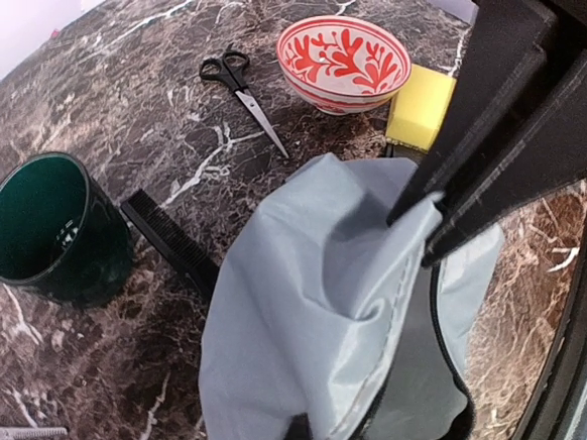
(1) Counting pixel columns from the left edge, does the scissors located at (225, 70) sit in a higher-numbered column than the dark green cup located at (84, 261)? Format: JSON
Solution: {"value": "yes"}
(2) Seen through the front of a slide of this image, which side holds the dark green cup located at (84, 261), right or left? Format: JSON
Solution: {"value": "left"}
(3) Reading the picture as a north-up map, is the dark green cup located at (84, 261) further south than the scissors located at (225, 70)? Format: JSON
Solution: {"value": "yes"}
